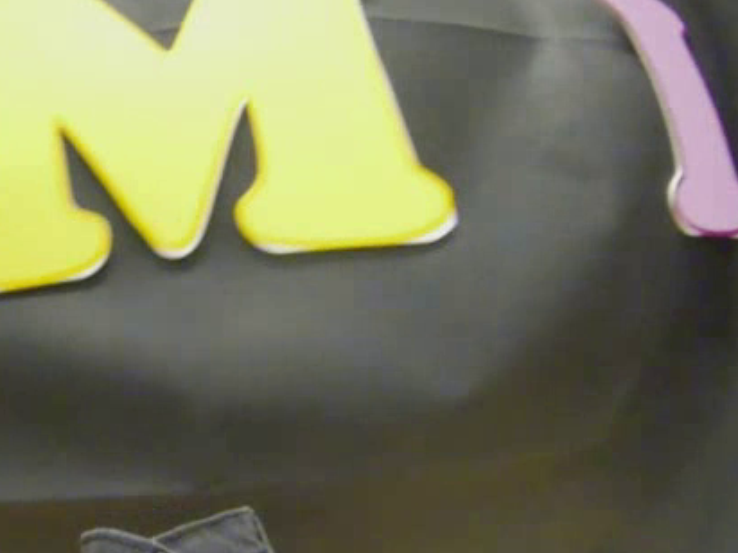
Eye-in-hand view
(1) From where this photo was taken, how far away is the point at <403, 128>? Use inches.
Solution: 17.2 in
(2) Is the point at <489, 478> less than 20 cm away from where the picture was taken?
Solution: No
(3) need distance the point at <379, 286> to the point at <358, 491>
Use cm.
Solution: 16.9 cm
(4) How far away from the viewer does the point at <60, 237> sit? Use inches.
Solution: 14.4 in
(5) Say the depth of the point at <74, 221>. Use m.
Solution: 0.370 m
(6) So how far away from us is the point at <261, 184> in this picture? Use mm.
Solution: 403 mm
